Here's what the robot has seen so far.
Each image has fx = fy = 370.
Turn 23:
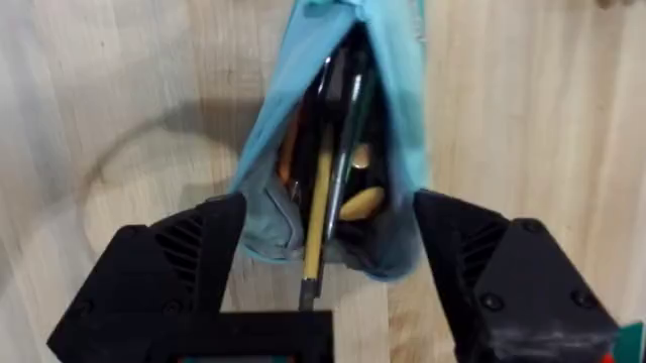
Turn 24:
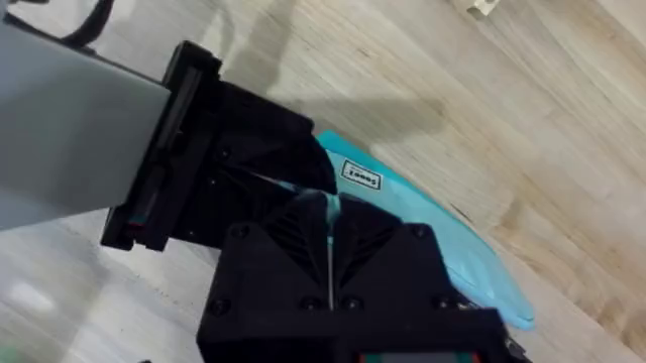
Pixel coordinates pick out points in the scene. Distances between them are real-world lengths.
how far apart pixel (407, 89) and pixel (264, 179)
Close to 7.2 in.
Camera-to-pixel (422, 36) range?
13.0 in, roughly.
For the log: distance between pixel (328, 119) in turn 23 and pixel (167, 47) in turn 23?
That's roughly 4.8 in.
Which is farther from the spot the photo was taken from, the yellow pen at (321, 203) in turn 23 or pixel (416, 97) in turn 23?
The yellow pen at (321, 203) in turn 23 is farther.
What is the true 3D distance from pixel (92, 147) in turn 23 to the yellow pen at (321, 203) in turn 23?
Somewhere around 6.5 in.
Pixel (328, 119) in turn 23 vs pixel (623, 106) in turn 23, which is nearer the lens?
Pretty sure it's pixel (328, 119) in turn 23.
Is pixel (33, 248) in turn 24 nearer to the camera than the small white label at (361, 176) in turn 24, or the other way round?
The small white label at (361, 176) in turn 24 is nearer.
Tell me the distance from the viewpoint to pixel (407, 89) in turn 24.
Close to 13.1 in.
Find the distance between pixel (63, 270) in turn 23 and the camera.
Pixel (63, 270) in turn 23 sits about 10.7 in away.
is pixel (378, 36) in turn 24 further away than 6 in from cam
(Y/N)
Y
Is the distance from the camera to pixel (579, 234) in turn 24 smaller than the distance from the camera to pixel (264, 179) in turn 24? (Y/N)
N
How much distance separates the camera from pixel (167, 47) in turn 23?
I'd say 9.9 in.
